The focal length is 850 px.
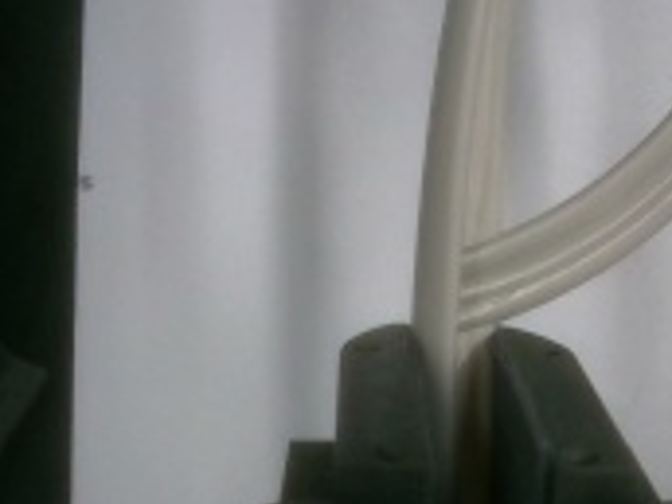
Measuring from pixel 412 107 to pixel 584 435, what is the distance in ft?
0.42

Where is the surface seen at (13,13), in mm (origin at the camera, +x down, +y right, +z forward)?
(-73, -99, 273)

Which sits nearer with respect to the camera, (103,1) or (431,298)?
(431,298)

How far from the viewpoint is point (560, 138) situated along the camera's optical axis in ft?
0.62

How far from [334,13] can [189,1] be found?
0.03 meters

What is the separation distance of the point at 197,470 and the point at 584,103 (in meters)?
0.12

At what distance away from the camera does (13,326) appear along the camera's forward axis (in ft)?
0.84

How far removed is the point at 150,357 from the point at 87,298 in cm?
1.9

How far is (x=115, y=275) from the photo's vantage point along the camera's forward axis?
18.6cm

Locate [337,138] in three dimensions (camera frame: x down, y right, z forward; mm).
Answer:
(-24, 1, 190)

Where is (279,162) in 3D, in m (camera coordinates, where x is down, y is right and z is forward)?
(-0.019, -0.012, 0.190)

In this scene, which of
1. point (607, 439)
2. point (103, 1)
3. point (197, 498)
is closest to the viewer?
point (607, 439)

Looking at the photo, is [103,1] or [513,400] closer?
[513,400]

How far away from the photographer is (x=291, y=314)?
183mm

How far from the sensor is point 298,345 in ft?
0.59

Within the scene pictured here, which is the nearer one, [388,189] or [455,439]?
[455,439]

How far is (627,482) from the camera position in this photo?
0.215ft

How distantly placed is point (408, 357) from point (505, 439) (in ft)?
0.04

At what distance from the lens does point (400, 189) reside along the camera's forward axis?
187mm

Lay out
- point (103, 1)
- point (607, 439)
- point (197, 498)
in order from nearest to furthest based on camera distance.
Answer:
point (607, 439), point (197, 498), point (103, 1)

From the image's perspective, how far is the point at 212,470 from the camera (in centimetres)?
17.7

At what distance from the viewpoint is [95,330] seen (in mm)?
184

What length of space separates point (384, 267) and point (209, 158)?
0.04 metres
